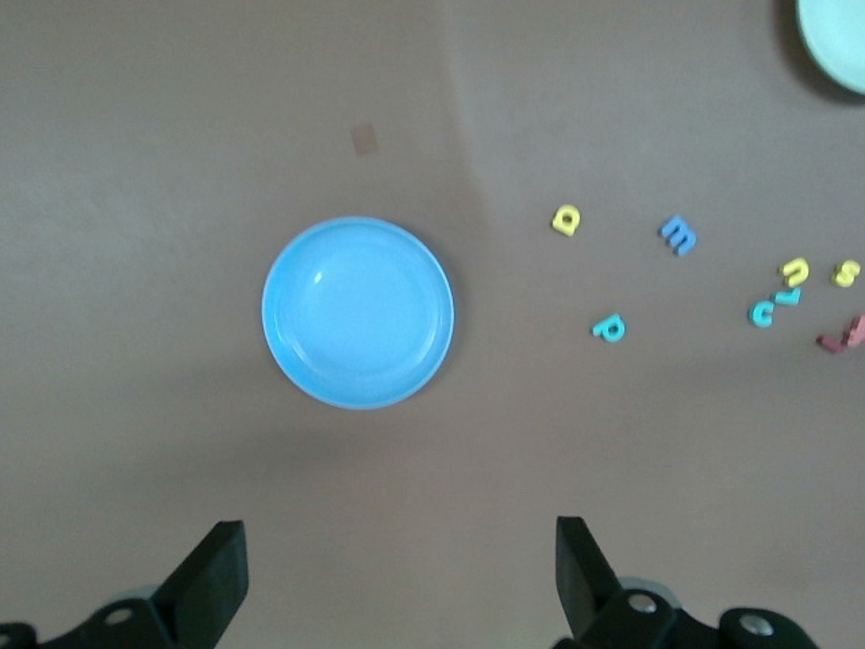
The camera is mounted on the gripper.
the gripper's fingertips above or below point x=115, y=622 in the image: above
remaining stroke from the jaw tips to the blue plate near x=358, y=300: 39.8cm
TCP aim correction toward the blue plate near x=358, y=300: left: 7.3cm, up: 5.9cm
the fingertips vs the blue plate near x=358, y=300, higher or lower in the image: lower
